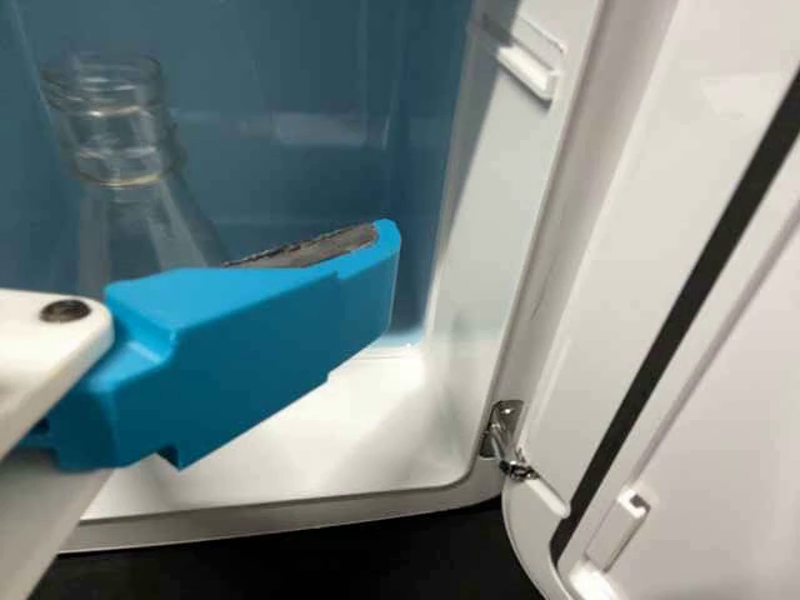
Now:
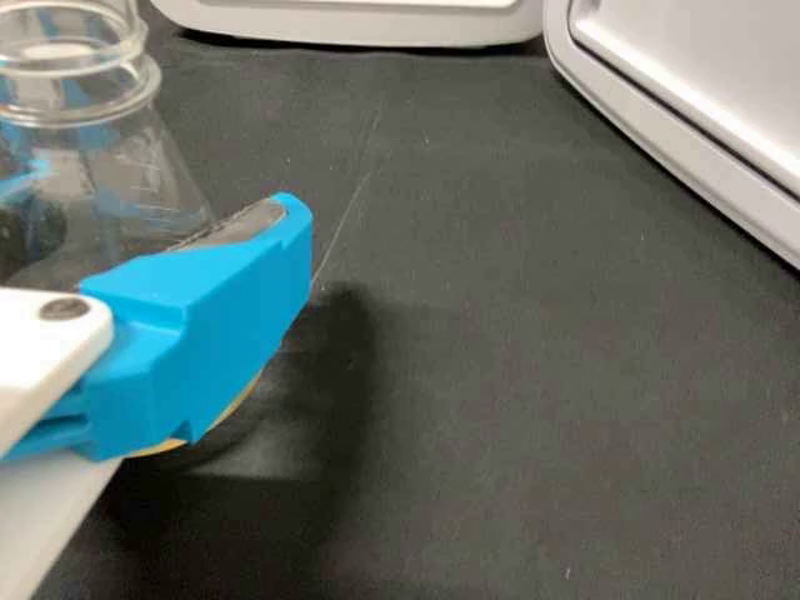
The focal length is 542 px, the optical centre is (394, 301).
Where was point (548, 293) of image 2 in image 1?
out of view
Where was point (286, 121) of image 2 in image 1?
out of view
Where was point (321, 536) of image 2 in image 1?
out of view
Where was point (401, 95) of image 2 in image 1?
out of view
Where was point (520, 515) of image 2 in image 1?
out of view
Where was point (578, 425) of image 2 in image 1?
out of view
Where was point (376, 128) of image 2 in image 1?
out of view
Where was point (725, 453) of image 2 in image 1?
out of view
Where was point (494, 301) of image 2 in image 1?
out of view
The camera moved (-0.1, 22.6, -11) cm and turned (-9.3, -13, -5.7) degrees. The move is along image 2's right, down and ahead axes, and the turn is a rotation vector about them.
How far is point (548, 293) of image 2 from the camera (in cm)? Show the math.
In image 1: out of view, so can't triangulate
Depth ~ 21.9 cm
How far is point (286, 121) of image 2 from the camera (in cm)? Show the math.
In image 1: out of view, so can't triangulate
Depth ~ 30.5 cm
